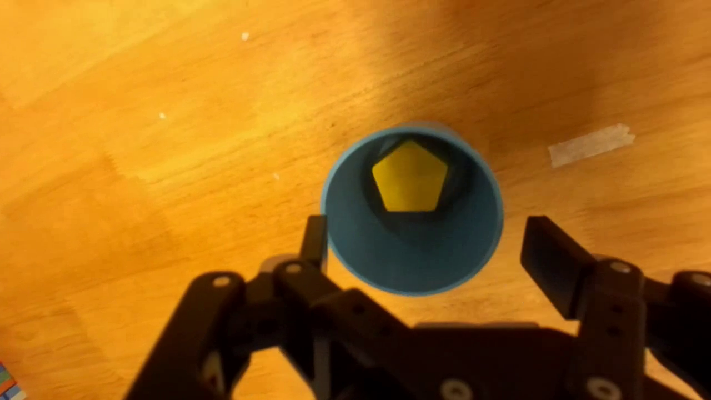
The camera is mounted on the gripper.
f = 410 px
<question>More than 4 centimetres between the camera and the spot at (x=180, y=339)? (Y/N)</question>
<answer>Y</answer>
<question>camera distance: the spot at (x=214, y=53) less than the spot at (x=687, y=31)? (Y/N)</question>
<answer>N</answer>
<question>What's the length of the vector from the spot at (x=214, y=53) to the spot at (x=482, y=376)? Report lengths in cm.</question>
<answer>24.5 centimetres</answer>
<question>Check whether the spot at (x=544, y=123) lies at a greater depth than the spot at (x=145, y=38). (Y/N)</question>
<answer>N</answer>
